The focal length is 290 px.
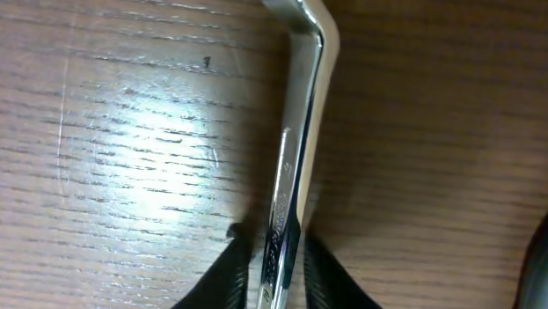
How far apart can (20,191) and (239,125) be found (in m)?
0.074

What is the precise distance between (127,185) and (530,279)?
0.136 m

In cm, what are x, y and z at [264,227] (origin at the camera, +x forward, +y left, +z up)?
(9.1, 0.3, -2.3)

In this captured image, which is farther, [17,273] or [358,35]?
[17,273]

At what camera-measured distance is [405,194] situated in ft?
0.284

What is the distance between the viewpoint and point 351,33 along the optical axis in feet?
0.222

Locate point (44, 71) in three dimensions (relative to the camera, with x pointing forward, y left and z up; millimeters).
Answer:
(73, 59, 21)

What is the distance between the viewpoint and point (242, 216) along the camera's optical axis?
0.299 ft

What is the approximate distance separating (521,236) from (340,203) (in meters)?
0.062

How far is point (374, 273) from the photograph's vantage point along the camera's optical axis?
0.101m

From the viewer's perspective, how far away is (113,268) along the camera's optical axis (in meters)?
0.103

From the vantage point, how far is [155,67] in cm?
7.2

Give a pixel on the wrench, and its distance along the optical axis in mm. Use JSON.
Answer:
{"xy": [296, 147], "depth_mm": 77}

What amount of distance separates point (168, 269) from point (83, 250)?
0.099 ft

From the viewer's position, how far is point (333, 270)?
0.071 metres

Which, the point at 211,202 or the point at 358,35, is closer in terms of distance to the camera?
the point at 358,35

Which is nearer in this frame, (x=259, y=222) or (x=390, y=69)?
(x=390, y=69)

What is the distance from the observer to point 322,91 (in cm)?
7.1
